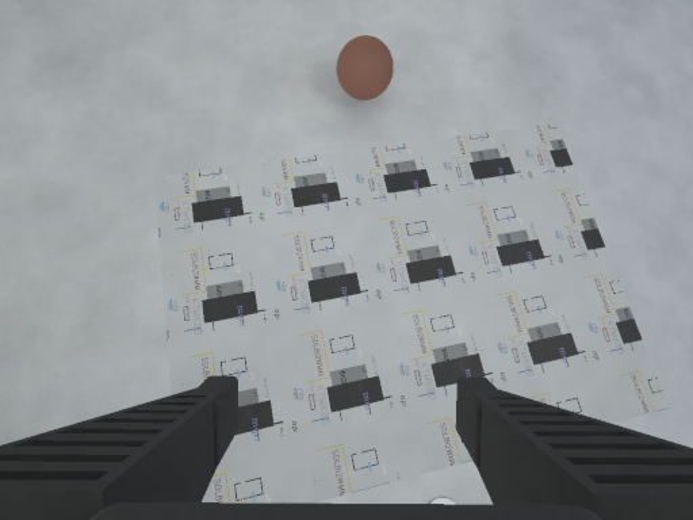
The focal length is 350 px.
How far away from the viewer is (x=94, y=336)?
20.6 cm

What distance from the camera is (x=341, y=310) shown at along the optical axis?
222mm

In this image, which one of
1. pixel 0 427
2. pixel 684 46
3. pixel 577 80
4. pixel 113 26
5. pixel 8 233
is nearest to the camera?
pixel 0 427

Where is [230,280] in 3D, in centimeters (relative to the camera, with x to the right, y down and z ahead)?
(-7.2, 1.3, 22.1)

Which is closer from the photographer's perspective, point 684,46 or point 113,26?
point 113,26

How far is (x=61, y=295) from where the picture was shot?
21.1 cm

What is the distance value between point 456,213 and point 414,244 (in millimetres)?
39

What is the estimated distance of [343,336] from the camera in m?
0.218

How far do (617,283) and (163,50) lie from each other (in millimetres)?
364

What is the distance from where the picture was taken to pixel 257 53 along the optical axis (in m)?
0.267

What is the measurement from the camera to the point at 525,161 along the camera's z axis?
263mm

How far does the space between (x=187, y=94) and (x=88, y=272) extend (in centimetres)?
13.9

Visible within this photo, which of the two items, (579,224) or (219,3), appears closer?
(579,224)

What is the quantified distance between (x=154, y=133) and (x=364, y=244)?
6.40 inches

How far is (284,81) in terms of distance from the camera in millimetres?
263

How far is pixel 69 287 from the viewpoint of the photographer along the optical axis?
212 millimetres

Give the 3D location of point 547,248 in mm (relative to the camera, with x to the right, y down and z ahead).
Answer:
(139, -8, 246)
